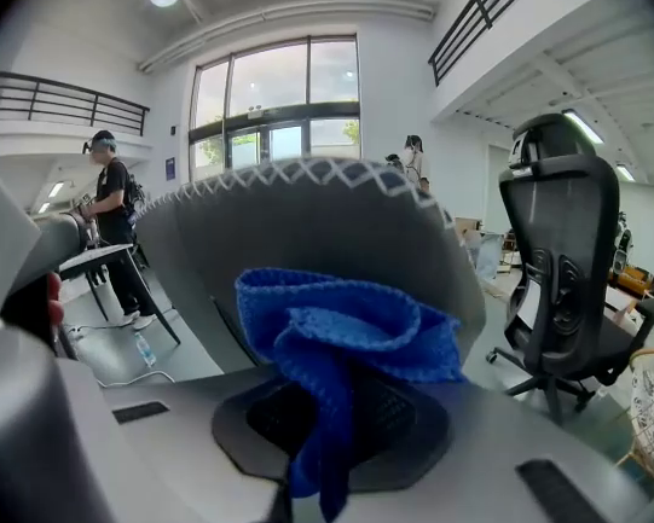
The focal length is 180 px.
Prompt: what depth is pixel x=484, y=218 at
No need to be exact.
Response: 2.9 m

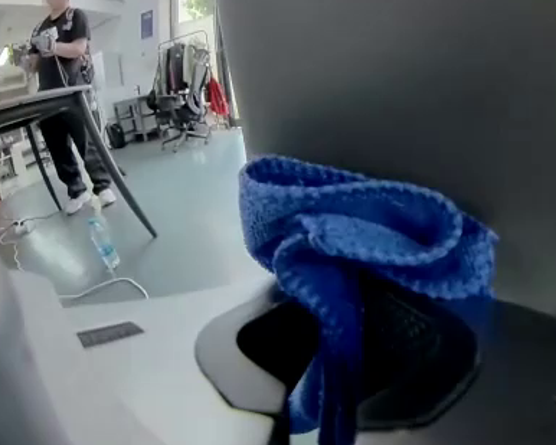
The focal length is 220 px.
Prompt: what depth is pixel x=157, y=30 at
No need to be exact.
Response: 2.7 m

